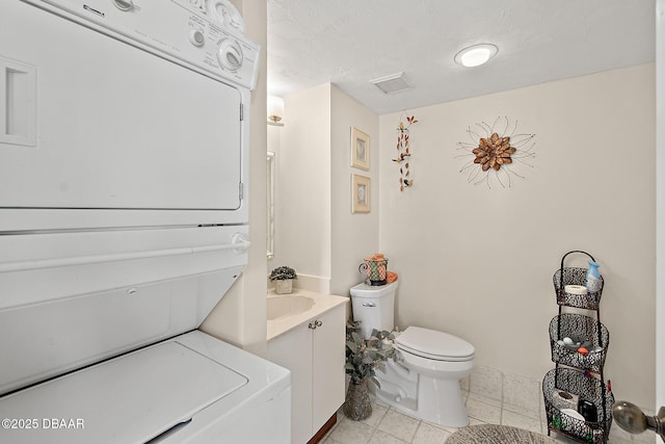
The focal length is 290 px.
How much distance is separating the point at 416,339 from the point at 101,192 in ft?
7.05

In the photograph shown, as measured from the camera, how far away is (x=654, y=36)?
62.9 inches

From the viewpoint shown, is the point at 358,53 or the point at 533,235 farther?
the point at 533,235

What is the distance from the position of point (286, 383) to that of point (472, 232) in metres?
2.08

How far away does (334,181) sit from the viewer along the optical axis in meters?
2.25

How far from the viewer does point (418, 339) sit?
7.26ft

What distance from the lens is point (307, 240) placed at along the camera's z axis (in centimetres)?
230

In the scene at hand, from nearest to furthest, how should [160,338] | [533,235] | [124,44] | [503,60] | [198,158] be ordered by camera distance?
1. [124,44]
2. [198,158]
3. [160,338]
4. [503,60]
5. [533,235]

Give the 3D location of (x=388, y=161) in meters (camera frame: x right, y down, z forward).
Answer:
(0.53, -0.57, 2.81)

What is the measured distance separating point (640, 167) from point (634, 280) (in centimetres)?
73

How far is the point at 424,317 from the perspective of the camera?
8.64ft

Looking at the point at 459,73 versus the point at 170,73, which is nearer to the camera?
the point at 170,73

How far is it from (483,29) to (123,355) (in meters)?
2.14

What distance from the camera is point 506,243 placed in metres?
2.31

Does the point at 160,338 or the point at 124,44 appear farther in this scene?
the point at 160,338

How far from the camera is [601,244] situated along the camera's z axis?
2.01 meters

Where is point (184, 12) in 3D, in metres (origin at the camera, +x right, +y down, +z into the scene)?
(-0.40, -0.56, 0.79)

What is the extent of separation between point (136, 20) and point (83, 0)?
98mm

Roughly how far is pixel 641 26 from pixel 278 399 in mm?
2403

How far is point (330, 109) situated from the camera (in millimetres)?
2178

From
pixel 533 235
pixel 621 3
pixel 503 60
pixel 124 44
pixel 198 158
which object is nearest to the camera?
pixel 124 44

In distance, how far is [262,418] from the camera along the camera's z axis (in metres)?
0.77

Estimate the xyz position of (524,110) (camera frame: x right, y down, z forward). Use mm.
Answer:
(1452, -842, 2232)
